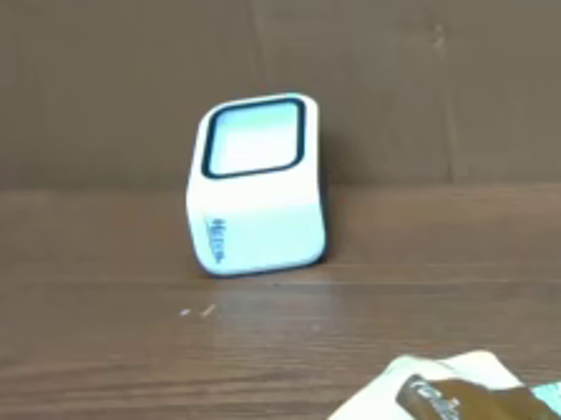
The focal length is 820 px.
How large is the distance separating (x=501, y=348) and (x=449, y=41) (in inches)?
10.44

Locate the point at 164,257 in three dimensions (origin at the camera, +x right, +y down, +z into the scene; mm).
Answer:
(-82, 35, 629)

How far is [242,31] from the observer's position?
674mm

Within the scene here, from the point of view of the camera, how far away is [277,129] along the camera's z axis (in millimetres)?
598

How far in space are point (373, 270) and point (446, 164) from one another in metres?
0.148

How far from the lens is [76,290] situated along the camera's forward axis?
1.999 ft

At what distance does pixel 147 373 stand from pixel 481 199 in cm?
27.7

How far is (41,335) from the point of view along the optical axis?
1.828ft

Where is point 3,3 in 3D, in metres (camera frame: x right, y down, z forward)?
(-0.238, -0.182, 0.768)

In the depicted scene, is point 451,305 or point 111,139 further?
point 111,139

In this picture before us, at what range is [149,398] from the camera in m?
0.465

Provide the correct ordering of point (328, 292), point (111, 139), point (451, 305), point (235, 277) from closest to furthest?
1. point (451, 305)
2. point (328, 292)
3. point (235, 277)
4. point (111, 139)

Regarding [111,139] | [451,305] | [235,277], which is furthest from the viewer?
[111,139]

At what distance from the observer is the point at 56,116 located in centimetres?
79.9

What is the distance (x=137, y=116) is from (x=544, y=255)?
0.403 meters

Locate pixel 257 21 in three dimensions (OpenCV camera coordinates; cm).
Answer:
(-1.5, -15.1, 66.5)

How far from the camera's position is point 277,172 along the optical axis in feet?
1.838

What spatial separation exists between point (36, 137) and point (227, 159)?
30.5cm

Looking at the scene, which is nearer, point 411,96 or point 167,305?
point 167,305

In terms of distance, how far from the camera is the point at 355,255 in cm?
56.8

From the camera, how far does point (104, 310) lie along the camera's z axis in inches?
22.52

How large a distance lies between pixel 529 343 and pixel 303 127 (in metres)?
0.242

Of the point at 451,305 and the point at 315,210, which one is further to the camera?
the point at 315,210
